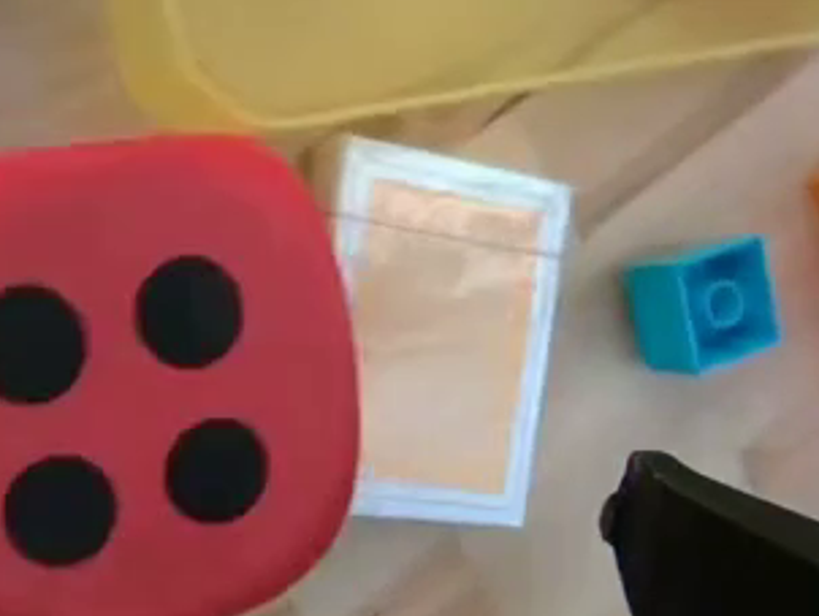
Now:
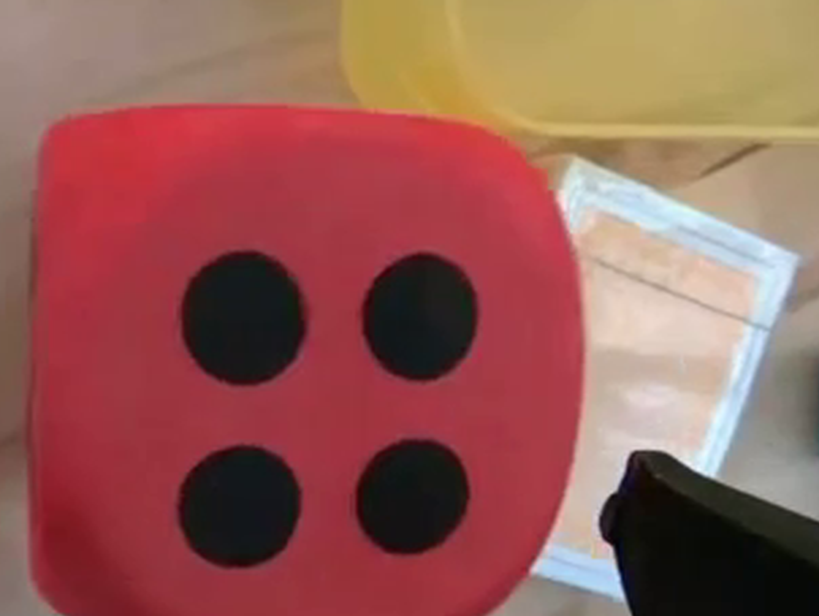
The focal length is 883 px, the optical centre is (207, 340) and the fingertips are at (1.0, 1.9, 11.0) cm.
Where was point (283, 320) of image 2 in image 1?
[65, 339]
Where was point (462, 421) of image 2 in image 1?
[248, 396]
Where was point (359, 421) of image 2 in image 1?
[153, 414]
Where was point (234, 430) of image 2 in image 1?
[41, 444]
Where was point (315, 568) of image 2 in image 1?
[144, 551]
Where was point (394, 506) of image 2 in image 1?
[203, 481]
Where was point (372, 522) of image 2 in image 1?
[186, 500]
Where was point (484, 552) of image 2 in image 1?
[295, 505]
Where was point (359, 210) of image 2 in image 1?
[116, 229]
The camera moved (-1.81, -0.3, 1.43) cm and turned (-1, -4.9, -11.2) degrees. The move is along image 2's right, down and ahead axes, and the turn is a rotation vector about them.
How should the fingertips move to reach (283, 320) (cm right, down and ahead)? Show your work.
Same point in image 1: (65, 339)
Lens distortion: small
Without the rotation = (65, 339) rotated by (1, 4.9, 11.2) degrees = (145, 304)
Disparity in x = 145 - 283 = -138 px
Pixels from centre = 145 - 207 = -62 px
Depth = (focal length * move right - pixels from centre * move ahead) / disparity = (883 * (-1.81) - (-62) * 1.43) / (-138) = (-1598.23 - (-88.66)) / (-138) = -1509.57 / (-138) = 10.9 cm
Right of the camera = (x - centre x) * depth / focal length = (283 - 207) * 10.9 / 883 = 0.9 cm
Down from the camera = (y - centre y) * depth / focal length = (320 - 340) * 10.9 / 883 = -0.2 cm
From the fingertips = (right, down, depth) - fingertips = (0.9, -0.2, 10.9) - (1.0, 1.9, 11.0) = (-0.1, -2.1, -0.1) cm
Between the fingers? no
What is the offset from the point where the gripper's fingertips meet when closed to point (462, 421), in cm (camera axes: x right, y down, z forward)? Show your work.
Same point in image 1: (248, 396)
Lens distortion: small
Without the rotation = (248, 396) rotated by (1, 4.9, 11.2) degrees = (313, 395)
Disparity in x = 313 - 462 = -149 px
Pixels from centre = 313 - 207 = 106 px
Depth = (focal length * move right - pixels from centre * move ahead) / disparity = (883 * (-1.81) - 106 * 1.43) / (-149) = (-1598.23 - 151.58) / (-149) = -1749.81 / (-149) = 11.7 cm
Right of the camera = (x - centre x) * depth / focal length = (462 - 207) * 11.7 / 883 = 3.4 cm
Down from the camera = (y - centre y) * depth / focal length = (421 - 340) * 11.7 / 883 = 1.1 cm
From the fingertips = (right, down, depth) - fingertips = (3.4, 1.1, 11.7) - (1.0, 1.9, 11.0) = (2.4, -0.8, 0.7) cm
Between the fingers? maybe
